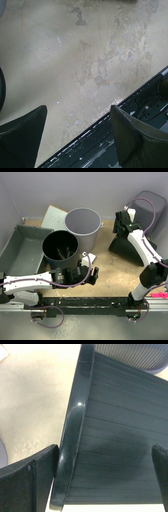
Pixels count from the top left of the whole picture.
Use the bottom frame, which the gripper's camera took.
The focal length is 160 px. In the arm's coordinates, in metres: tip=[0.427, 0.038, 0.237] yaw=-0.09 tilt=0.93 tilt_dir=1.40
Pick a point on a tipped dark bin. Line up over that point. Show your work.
Tipped dark bin: at (135, 436)
Where the gripper would land: (103, 446)
Error right in the picture ≈ 0.036 m
Error up in the picture ≈ 0.010 m
Picture right, in the arm's axes = (cos(yaw), sin(yaw)) = (cos(-0.09), sin(-0.09)) = (0.996, -0.090)
Picture up, in the arm's axes = (-sin(yaw), cos(yaw)) = (0.090, 0.996)
Move = error right × picture right + error up × picture up = 0.036 × (0.996, -0.090) + 0.010 × (0.090, 0.996) = (0.037, 0.007) m
New position = tip + move = (0.427, 0.038) + (0.037, 0.007) = (0.464, 0.045) m
Length of the move = √(0.037² + 0.007²) = 0.038 m
Lined up before moving (within 0.02 m)? 0.038 ≥ 0.02, so no
